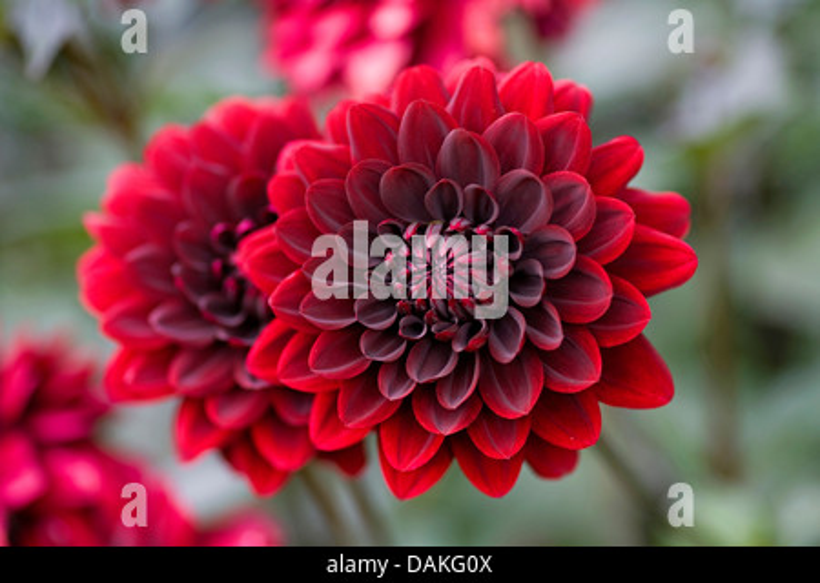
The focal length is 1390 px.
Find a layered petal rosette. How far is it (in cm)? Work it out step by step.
Position in the image: (438, 310)
Endpoints: (310, 416), (631, 139)
Size in the image = √((631 - 310)² + (416 - 139)²) = 424 px
True size ≈ 10.3 cm
Depth = focal length · true size / size in the image = 1390 · 10.3 / 424 = 33.8 cm
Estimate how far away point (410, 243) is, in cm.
34.1
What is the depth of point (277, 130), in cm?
38.0
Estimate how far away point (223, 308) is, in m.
0.38
